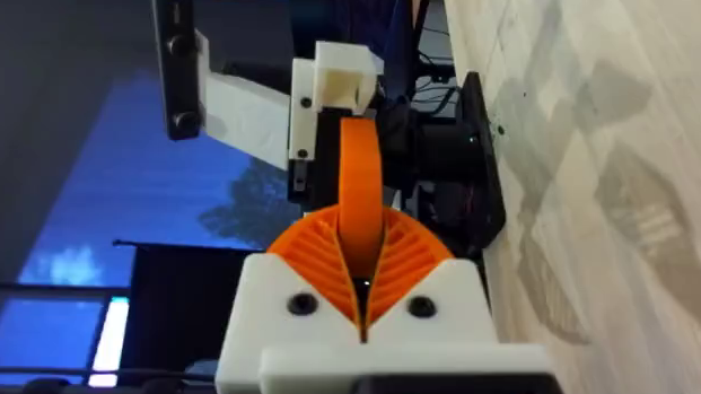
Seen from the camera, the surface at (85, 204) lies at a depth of 252.8 centimetres.
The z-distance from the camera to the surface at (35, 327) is 229.4 centimetres.
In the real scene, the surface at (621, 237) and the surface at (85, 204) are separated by 290.2 centimetres, point to point.
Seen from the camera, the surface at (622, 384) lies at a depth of 22.2 centimetres.
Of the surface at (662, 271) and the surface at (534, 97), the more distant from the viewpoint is the surface at (534, 97).
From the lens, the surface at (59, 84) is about 278.4 centimetres away.
